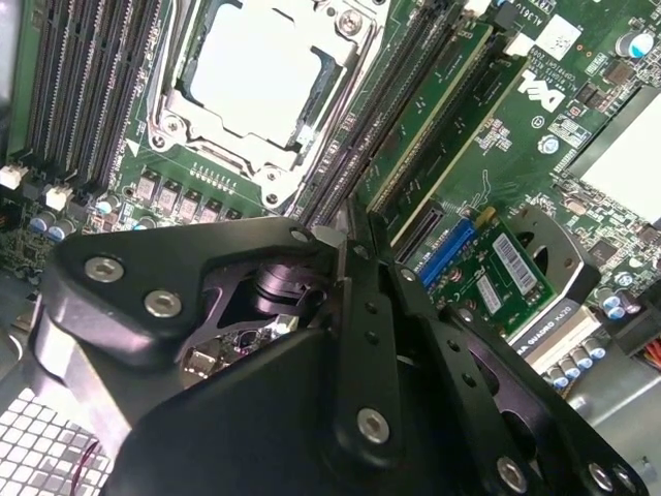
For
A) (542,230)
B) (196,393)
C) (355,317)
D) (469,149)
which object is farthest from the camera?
(469,149)

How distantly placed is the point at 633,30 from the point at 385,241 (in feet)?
0.401

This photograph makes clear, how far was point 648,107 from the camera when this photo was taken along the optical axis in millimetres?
157

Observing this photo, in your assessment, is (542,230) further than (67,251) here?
Yes

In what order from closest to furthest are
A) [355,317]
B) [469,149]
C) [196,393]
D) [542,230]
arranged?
[196,393]
[355,317]
[542,230]
[469,149]

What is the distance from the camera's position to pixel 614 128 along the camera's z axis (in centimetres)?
16.5

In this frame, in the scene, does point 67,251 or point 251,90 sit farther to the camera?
point 251,90

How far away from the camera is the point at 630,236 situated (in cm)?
19.5

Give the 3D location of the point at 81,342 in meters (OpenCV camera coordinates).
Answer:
(-0.042, 0.017, 0.069)

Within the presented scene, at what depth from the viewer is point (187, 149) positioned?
18.3 centimetres

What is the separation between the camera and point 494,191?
18.7 cm

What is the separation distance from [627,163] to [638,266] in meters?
0.065

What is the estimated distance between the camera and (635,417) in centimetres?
20.6

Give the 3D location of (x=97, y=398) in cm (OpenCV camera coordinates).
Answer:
(-3.8, 2.5, 6.7)

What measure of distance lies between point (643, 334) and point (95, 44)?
0.281 m

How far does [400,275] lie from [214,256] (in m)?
0.063

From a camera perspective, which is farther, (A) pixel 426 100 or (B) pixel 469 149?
(B) pixel 469 149

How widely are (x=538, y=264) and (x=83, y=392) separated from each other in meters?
0.141

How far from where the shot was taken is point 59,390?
0.077m

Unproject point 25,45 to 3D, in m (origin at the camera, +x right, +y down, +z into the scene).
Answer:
(-0.122, -0.080, 0.163)

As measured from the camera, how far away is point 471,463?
0.066 metres

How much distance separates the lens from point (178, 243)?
8.9cm

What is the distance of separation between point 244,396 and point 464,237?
0.481 ft
